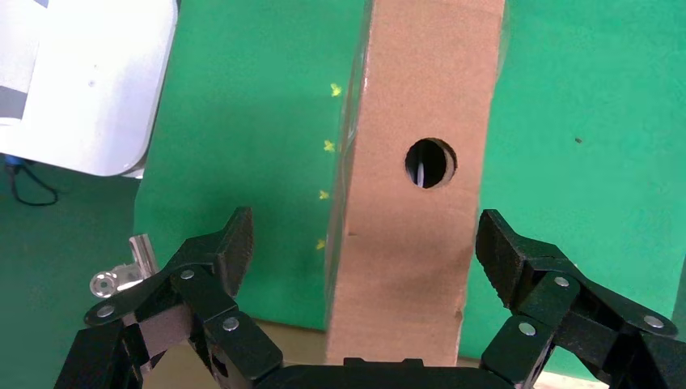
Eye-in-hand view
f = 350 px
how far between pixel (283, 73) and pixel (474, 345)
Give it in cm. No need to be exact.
34 cm

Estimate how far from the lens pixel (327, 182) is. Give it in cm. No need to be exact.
36 cm

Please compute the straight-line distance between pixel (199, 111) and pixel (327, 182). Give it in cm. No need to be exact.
15 cm

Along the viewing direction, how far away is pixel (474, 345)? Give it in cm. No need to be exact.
36 cm

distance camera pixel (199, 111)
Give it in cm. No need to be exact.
36 cm

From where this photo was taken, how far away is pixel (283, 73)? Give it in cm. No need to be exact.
36 cm

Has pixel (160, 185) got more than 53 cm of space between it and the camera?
no

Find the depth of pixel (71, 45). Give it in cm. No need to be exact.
36 cm

